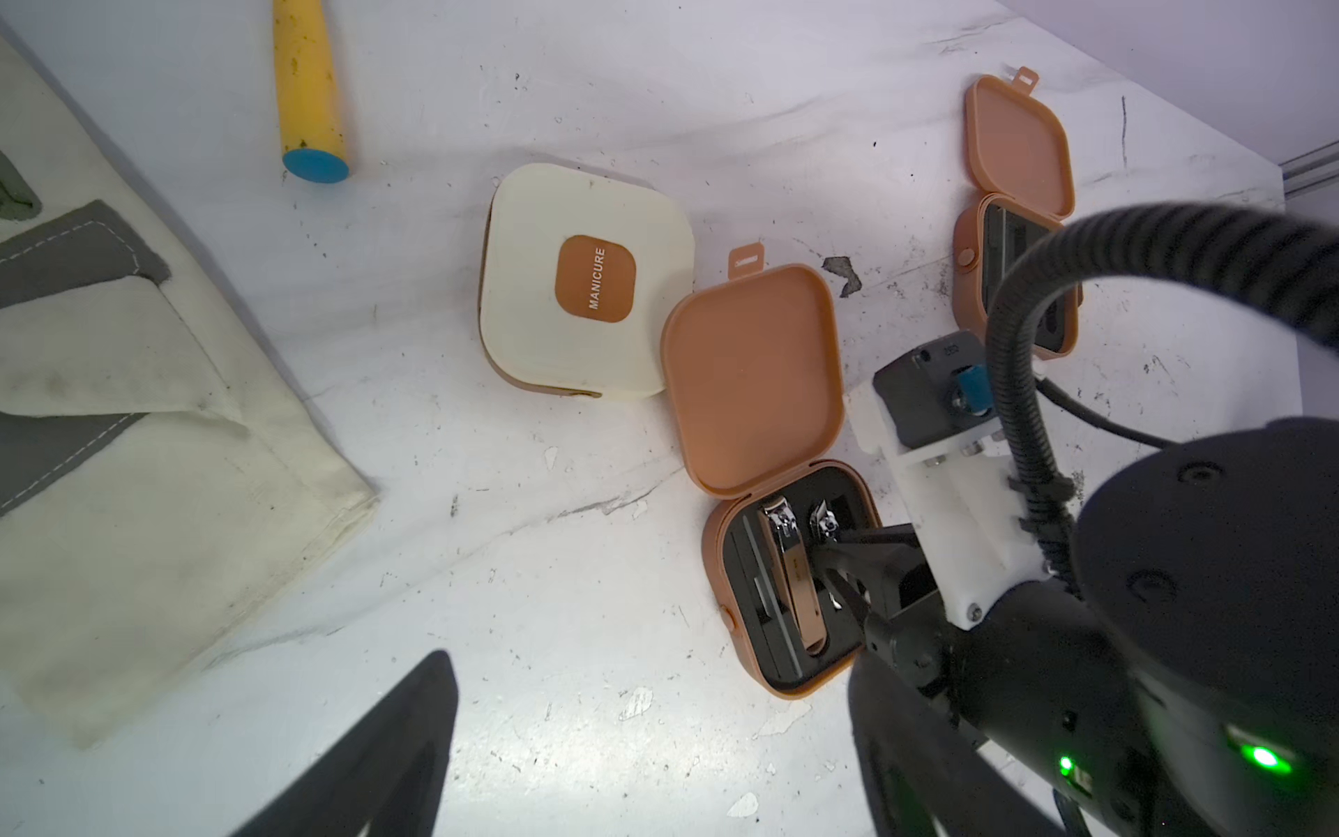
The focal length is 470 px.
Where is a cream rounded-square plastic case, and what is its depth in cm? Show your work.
Pixel: (588, 248)
Opposite edges: (566, 393), (603, 177)
Apparent size = √((603 - 566)² + (393 - 177)²) = 219 px
True size ≈ 10.9 cm
Distance from the camera = focal length × true size / apparent size = 470 × 10.9 / 219 = 23.4 cm
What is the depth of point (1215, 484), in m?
0.094
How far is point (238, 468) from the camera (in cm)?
20.2
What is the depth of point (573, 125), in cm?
27.6
